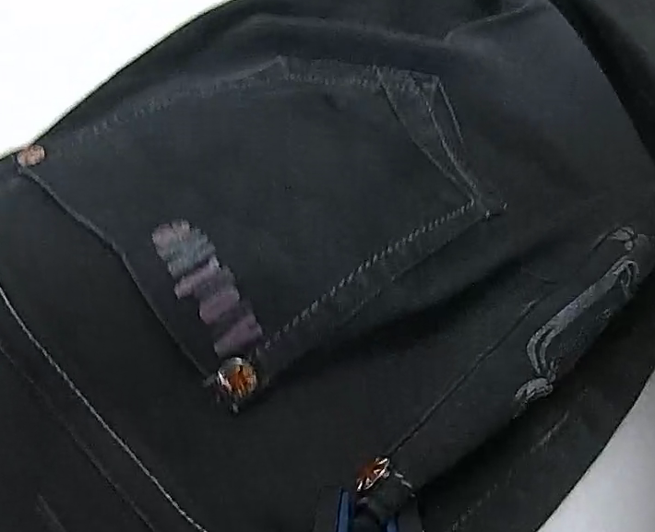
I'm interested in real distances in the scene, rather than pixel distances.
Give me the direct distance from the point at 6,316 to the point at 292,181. 9.9 centimeters
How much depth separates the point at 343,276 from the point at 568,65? 7.7 centimeters
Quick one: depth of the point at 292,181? 18.5 centimeters
